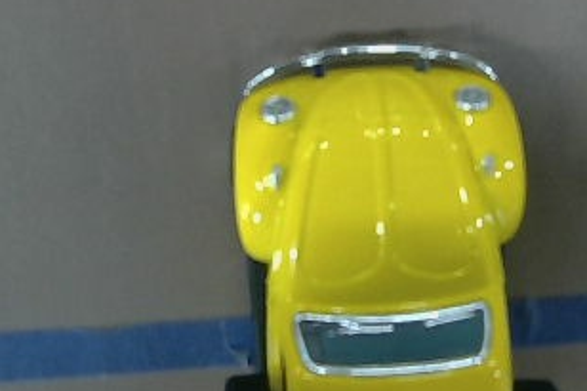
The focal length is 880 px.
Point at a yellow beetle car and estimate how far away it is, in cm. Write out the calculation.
Pixel: (378, 149)
Endpoints: (263, 306), (506, 306)
Size in pixels = 506 - 263 = 243 px
Physical size ≈ 3.7 cm
Distance from the camera = focal length * physical size / size in pixels = 880 * 3.7 / 243 = 13.4 cm
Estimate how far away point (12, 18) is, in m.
0.15
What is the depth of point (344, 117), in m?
0.14
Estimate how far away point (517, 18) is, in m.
0.16
